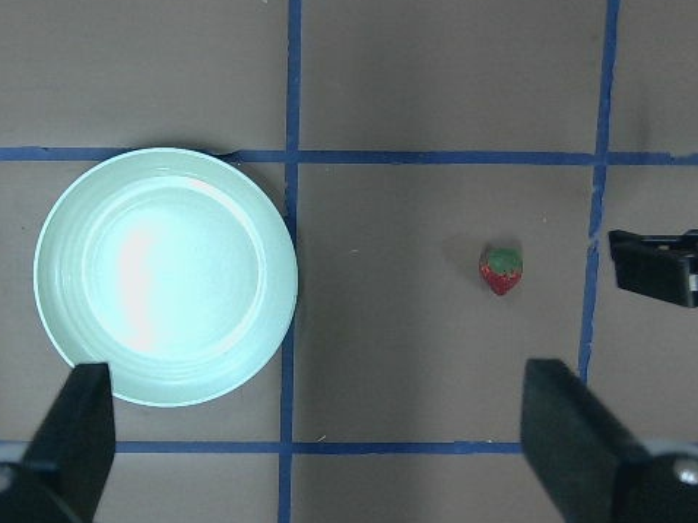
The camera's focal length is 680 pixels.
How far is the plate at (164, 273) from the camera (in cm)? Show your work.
True span: about 19.6 cm
Edge pixels: (32, 277), (297, 277)
Apparent span = 297 - 32 = 265 px
Depth = focal length * true span / apparent span = 680 * 19.6 / 265 = 50.3 cm
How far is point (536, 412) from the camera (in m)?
0.137
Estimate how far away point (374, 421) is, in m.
0.550
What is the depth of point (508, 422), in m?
0.552
